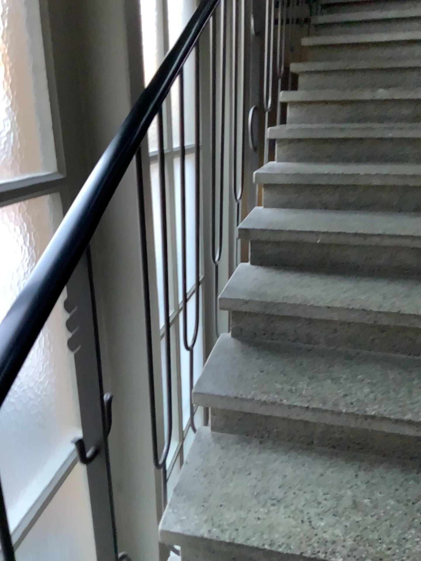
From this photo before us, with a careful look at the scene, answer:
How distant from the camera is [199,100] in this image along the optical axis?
130 cm

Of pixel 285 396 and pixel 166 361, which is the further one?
pixel 285 396

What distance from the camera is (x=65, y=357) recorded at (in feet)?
5.33

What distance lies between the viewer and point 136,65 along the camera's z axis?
52.1 inches

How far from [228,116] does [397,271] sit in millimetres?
836

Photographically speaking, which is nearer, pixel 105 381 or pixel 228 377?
pixel 228 377

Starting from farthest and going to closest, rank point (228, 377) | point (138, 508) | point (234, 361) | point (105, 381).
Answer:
point (138, 508) → point (105, 381) → point (234, 361) → point (228, 377)

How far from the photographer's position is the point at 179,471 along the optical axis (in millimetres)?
1253

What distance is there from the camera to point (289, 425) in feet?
4.35

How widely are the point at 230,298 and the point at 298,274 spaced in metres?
0.33

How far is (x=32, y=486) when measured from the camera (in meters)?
1.23

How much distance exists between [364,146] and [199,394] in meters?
1.49

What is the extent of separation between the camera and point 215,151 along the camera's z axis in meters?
1.50

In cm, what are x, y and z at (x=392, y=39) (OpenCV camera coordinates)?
(112, -144, 283)

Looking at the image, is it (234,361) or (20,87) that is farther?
(234,361)

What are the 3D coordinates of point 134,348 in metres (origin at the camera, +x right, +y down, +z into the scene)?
(-0.26, 0.26, 1.61)

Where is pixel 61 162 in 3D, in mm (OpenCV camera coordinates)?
(-420, -318, 1307)

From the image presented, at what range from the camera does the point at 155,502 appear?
1.81 m

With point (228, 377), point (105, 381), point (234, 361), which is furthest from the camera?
point (105, 381)

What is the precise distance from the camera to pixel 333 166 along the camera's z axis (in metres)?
2.01

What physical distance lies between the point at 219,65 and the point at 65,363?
1.12m

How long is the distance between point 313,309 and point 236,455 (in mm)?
519

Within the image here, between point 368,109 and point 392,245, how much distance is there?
1.06 metres
